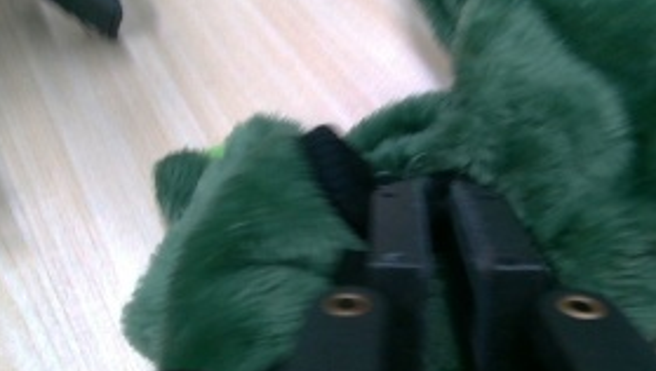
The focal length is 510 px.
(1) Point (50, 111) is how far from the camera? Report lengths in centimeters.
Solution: 19.1 cm
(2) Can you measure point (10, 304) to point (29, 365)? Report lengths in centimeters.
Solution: 2.1 cm
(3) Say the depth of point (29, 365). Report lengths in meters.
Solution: 0.144 m
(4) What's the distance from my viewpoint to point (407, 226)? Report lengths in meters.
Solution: 0.083 m
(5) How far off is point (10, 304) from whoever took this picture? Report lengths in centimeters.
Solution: 15.5 cm
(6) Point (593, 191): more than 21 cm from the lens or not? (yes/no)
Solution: no
